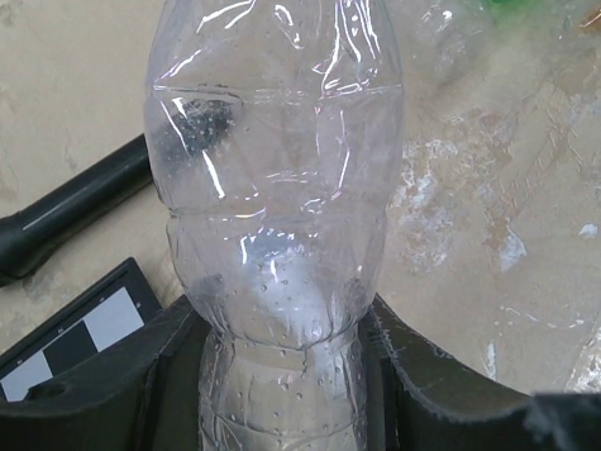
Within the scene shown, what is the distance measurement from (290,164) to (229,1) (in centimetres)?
3.5

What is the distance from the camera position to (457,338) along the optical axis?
0.296 meters

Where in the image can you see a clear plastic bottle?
(273,141)

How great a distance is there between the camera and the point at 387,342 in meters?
0.096

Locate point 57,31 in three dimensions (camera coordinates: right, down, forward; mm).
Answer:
(-230, -184, 463)

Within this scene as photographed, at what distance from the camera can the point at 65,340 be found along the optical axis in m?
0.339

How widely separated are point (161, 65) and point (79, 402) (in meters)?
0.064

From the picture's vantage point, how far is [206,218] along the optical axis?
95 millimetres

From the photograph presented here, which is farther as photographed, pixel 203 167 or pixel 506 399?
pixel 203 167

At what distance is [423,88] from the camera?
1.151 feet

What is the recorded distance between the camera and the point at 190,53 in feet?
0.315

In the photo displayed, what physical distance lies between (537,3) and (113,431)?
39.1 centimetres

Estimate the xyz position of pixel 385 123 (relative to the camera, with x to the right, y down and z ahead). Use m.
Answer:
(0.018, -0.021, 0.102)

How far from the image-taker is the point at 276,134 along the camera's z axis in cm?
9.4

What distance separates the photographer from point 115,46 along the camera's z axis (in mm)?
439

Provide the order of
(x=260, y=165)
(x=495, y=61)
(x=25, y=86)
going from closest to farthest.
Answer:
(x=260, y=165)
(x=495, y=61)
(x=25, y=86)

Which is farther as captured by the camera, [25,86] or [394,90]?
[25,86]

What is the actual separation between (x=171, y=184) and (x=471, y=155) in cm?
27.2
